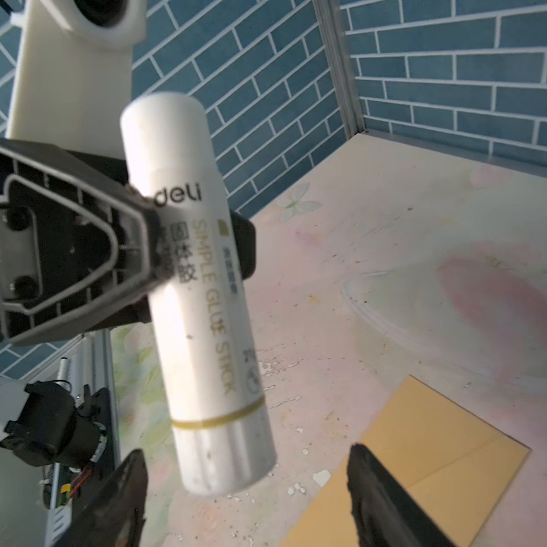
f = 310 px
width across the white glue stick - 23 mm
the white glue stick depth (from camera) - 71 mm
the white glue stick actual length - 89 mm
